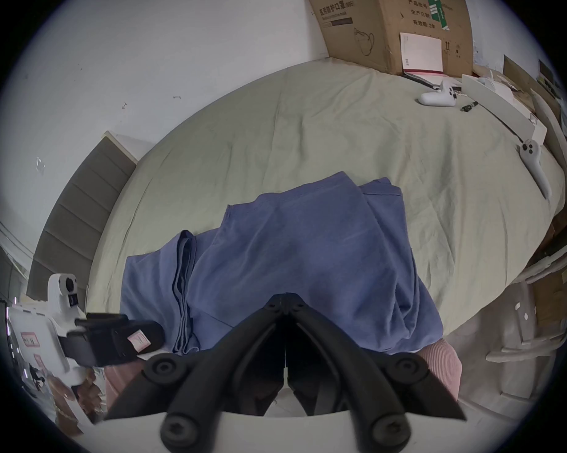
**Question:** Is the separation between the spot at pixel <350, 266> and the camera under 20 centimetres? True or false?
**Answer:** True

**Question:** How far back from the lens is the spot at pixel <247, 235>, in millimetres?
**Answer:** 200

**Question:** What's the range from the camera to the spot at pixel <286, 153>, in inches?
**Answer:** 10.7

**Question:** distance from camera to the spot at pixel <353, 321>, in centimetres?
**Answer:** 10.9

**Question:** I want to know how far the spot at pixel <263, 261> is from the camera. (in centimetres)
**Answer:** 17.2

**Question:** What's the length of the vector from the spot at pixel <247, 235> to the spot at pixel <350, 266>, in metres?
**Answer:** 0.121

